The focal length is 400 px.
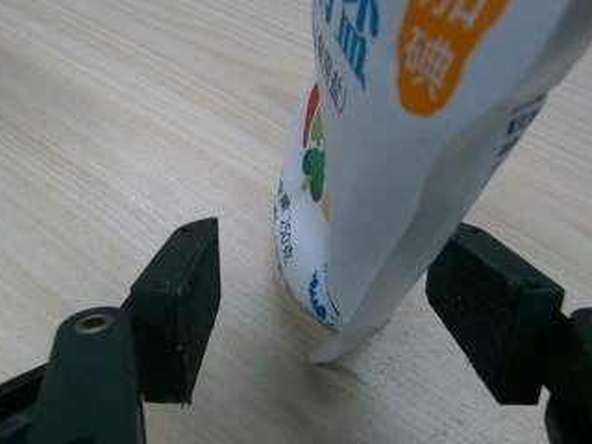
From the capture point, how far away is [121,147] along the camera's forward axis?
17.2 cm

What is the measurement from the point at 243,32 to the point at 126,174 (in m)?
0.124

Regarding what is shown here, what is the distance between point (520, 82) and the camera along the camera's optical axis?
3.5 centimetres

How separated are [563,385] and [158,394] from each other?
6.8cm

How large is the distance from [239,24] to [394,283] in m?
0.218

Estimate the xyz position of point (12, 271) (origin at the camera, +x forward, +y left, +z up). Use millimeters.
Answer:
(134, 96, -17)

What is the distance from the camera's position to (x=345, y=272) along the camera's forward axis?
70 millimetres

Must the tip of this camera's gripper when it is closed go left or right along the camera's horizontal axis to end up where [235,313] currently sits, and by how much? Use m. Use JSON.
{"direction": "left", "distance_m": 0.027}

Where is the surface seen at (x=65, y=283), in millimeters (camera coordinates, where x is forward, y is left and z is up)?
(134, 78, -21)

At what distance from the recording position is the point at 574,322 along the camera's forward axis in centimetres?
6.6

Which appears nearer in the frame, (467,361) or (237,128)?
(467,361)

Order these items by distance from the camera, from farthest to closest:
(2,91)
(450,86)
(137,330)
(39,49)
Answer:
1. (39,49)
2. (2,91)
3. (137,330)
4. (450,86)

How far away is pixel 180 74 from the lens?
20.5 cm

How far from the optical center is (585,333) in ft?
0.205

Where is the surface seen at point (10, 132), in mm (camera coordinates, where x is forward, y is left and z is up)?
(168, 122, 38)

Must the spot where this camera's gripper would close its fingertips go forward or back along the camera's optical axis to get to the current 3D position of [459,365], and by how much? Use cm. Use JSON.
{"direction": "forward", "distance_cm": 2.4}

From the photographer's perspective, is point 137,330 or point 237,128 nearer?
point 137,330

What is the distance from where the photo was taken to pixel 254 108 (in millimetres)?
197

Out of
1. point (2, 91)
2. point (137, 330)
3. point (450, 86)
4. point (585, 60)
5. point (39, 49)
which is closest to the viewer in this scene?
point (450, 86)

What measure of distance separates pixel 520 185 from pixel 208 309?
166 mm

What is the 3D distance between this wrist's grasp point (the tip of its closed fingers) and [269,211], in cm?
5.4

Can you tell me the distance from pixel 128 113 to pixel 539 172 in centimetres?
19.8

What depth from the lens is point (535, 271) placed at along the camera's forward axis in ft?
0.248

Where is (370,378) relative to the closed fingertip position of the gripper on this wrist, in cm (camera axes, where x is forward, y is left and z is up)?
(1.7, -1.7, -4.4)

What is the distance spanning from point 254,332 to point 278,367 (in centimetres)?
1.4

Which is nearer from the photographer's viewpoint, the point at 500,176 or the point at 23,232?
the point at 23,232

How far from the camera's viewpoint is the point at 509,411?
0.130m
